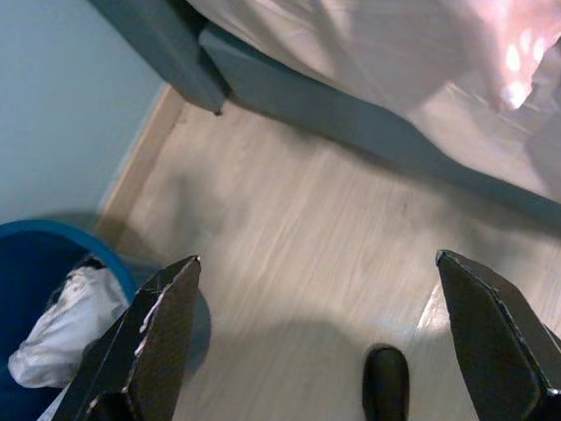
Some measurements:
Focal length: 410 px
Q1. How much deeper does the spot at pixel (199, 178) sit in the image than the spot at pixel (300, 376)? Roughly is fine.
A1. That's about 108 mm.

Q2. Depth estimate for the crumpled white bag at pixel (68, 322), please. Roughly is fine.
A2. The camera is 498 mm from the crumpled white bag at pixel (68, 322).

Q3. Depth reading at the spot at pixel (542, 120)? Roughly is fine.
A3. Depth: 278 mm.

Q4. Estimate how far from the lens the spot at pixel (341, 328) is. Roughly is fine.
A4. Approximately 651 mm.

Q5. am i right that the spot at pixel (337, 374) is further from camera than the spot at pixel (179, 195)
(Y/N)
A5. N

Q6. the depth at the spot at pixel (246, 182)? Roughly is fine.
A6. I'd estimate 734 mm.

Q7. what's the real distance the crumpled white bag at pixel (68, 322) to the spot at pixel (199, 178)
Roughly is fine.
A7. That's roughly 344 mm.

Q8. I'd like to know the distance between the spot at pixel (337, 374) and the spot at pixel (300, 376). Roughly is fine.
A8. About 59 mm, straight-line.

